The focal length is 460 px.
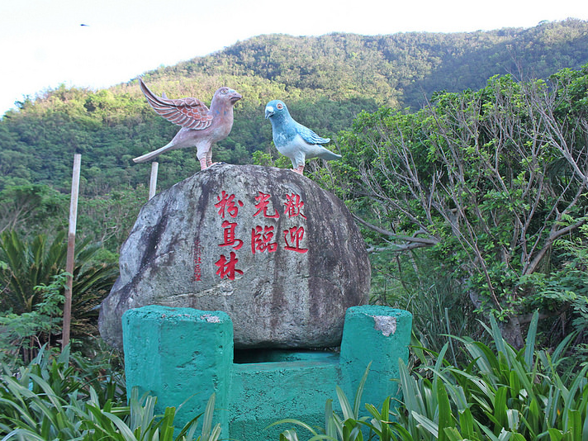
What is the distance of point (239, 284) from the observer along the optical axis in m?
3.39

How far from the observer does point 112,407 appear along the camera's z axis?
3.00 metres

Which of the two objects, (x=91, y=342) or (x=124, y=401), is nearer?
(x=124, y=401)

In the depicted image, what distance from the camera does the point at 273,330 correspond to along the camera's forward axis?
3.44 metres

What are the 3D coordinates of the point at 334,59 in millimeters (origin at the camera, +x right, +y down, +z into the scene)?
(2606, -10208, 29221)

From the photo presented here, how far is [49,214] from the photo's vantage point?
1272 centimetres

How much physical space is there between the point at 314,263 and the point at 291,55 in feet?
87.2

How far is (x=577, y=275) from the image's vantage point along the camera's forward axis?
163 inches

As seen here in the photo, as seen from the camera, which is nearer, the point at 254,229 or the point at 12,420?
the point at 12,420

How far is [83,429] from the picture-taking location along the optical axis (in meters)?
2.60

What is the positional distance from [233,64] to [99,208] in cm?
1577

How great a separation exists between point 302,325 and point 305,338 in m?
0.11

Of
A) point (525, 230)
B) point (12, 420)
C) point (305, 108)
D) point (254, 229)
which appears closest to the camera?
point (12, 420)

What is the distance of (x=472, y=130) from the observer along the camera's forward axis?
4995mm

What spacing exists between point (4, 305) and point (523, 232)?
5.45 meters

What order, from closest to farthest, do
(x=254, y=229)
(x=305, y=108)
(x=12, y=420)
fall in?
(x=12, y=420) → (x=254, y=229) → (x=305, y=108)

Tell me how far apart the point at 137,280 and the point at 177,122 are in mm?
1376

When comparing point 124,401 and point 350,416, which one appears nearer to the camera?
point 350,416

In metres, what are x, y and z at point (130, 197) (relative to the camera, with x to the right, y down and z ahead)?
(-4.91, -0.68, 13.96)

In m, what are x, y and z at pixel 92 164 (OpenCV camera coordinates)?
(-7.26, -2.02, 16.86)

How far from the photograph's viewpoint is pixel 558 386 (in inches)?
107

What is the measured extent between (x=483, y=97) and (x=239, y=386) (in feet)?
14.0

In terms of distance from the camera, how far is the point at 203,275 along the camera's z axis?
131 inches
